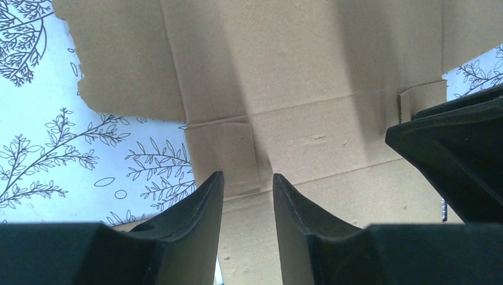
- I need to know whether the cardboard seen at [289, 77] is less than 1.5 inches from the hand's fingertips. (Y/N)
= N
